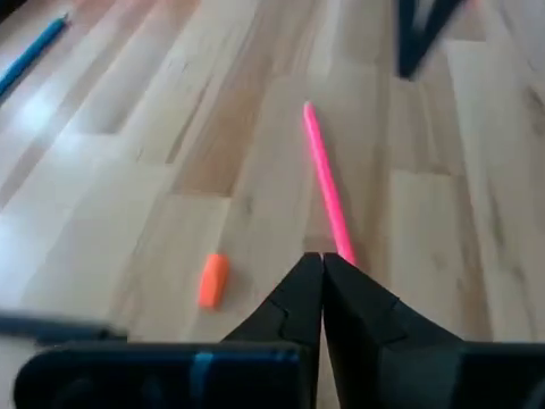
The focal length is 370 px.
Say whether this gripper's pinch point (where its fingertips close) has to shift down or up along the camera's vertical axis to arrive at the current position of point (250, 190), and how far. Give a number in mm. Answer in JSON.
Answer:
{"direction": "up", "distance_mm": 28}

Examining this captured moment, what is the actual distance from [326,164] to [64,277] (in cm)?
15.4

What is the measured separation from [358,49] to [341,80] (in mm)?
43

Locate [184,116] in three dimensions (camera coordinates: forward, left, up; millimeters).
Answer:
(261, 61, 61)

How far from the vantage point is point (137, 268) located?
192mm

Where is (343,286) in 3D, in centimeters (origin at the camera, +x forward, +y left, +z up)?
(8.0, -1.6, -1.8)

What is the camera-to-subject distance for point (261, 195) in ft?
0.695

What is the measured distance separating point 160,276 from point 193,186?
0.058m

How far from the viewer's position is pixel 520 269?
16.9 cm

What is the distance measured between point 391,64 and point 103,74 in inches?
8.89

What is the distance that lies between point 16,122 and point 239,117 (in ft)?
0.535

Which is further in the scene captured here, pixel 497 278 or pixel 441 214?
pixel 441 214

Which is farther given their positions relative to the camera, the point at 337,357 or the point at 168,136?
the point at 168,136

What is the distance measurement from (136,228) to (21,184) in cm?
9.0

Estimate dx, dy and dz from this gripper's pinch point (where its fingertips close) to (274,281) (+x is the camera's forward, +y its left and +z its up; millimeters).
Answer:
(71, 15, -18)

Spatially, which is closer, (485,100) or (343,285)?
(343,285)

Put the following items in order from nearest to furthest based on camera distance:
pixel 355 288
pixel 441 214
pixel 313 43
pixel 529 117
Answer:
pixel 355 288 → pixel 441 214 → pixel 529 117 → pixel 313 43

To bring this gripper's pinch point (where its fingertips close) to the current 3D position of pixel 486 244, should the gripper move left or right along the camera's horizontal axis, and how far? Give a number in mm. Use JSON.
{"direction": "right", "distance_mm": 92}

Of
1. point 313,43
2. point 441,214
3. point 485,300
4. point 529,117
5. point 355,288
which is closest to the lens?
point 355,288

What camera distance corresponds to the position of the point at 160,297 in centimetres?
18.1

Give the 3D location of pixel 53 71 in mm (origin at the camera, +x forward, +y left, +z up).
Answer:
(310, 179, 109)

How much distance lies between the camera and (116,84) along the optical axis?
29.0cm

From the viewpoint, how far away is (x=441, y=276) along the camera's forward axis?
17.2 cm

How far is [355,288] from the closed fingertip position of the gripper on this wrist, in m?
0.029

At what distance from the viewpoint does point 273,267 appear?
7.26 inches

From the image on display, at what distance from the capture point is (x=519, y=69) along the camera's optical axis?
25.6cm

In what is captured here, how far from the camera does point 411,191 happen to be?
20.3 cm
